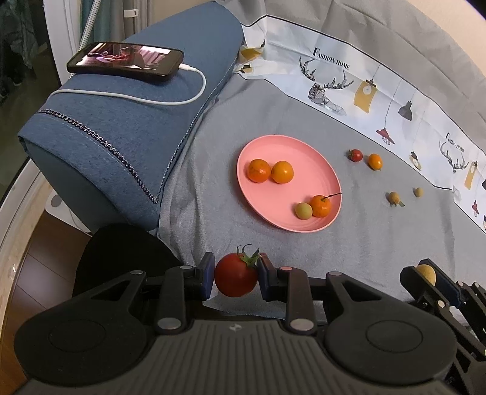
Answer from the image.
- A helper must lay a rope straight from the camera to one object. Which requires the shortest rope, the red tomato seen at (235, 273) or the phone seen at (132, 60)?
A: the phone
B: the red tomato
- B
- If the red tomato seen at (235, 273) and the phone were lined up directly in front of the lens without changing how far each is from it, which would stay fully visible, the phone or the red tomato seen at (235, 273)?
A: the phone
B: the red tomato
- B
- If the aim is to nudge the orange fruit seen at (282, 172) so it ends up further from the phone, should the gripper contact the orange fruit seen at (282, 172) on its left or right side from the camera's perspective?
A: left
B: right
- A
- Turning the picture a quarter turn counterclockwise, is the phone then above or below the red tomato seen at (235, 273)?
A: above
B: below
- B
